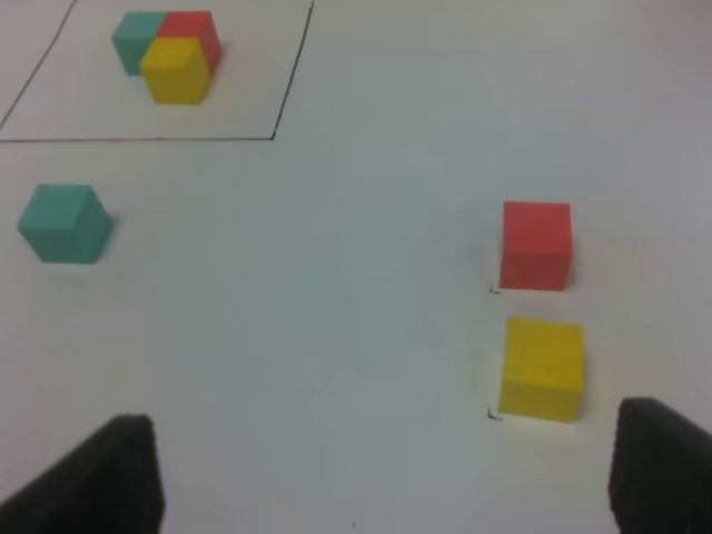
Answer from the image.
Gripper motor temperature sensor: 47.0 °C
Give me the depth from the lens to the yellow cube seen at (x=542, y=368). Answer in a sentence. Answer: The camera is separated from the yellow cube seen at (x=542, y=368) by 12.7 inches.
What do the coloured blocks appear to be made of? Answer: They appear to be made of a solid, matte material, possibly plastic or painted wood.
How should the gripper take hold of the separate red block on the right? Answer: Grip it gently by opposite sides.
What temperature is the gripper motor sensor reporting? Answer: 47.0 °C
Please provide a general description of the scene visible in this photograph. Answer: Several coloured blocks rest on a pale, smooth surface marked with thin dark lines. Some of the blocks are grouped together in an outlined area, while others stand apart. Dark, blurred gripper fingers appear at the lower corners of the view.
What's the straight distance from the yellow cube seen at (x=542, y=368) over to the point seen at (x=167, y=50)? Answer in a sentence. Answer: The Euclidean distance from the yellow cube seen at (x=542, y=368) to the point seen at (x=167, y=50) measures 13.9 inches.
